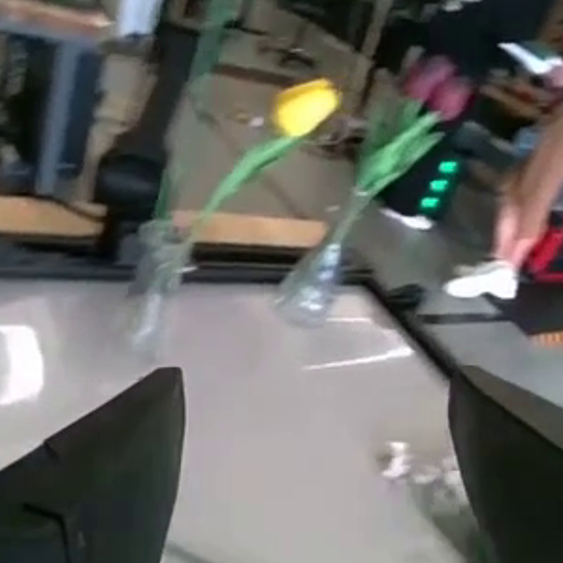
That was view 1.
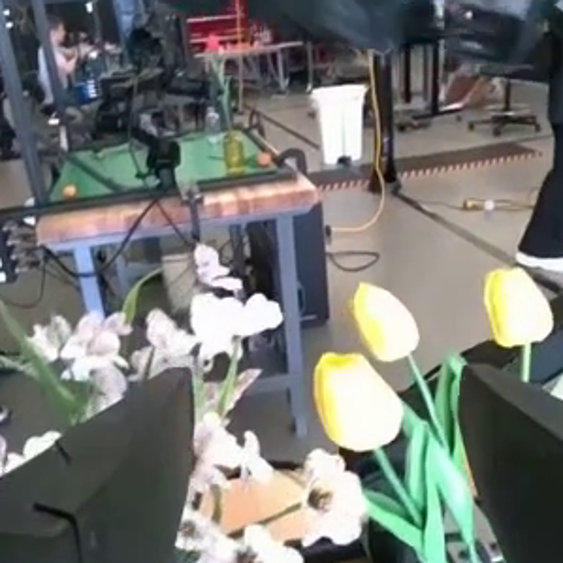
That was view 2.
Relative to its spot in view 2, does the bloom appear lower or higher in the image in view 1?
Higher
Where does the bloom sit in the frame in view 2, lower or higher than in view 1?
Lower
